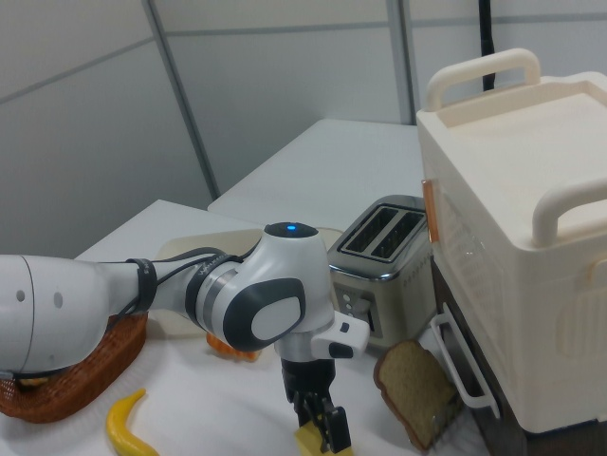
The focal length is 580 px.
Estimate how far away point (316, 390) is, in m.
0.79
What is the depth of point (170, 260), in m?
0.74
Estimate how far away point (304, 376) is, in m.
0.78
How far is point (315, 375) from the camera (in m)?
0.78
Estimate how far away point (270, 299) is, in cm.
67.0
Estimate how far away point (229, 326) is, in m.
0.66
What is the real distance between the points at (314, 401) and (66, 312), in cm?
40.0
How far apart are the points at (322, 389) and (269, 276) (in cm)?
20.5
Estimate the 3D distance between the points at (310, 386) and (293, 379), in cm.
2.5
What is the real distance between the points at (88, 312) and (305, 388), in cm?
35.1
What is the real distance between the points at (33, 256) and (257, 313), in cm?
24.6
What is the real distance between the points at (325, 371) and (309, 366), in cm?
2.8
